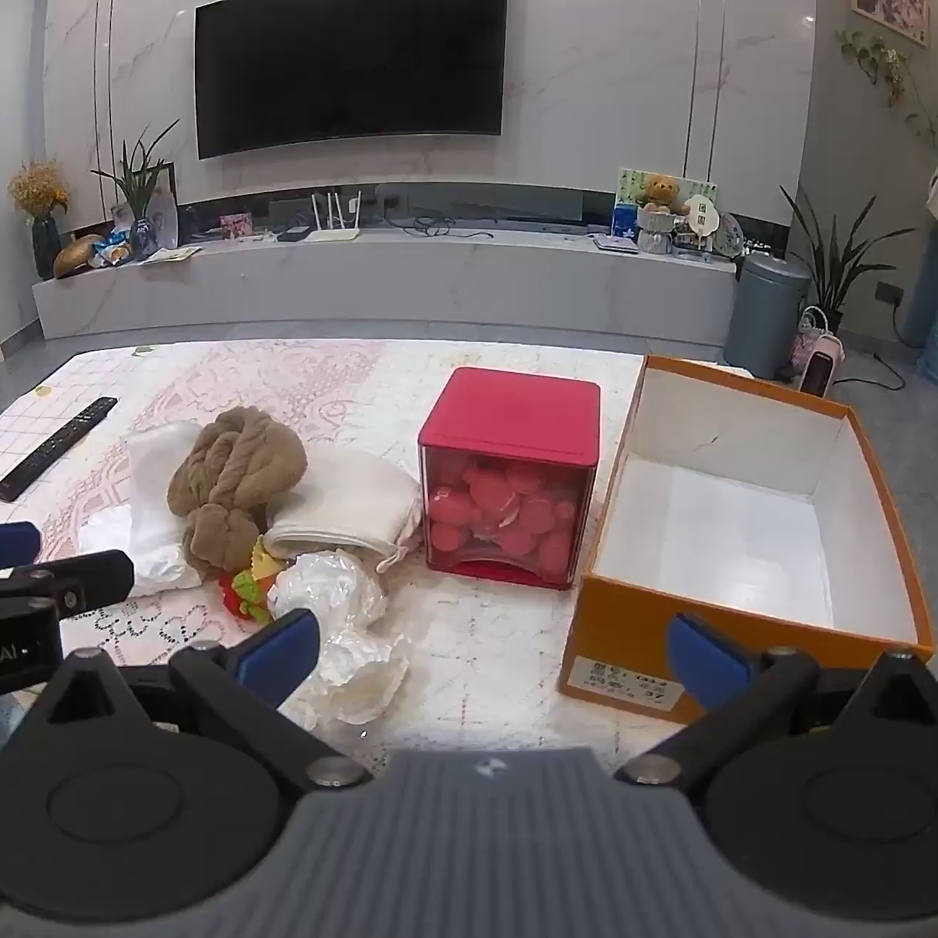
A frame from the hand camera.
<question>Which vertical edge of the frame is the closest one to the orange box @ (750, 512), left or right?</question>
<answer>right</answer>
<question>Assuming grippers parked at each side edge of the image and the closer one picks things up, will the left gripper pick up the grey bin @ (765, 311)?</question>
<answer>no</answer>
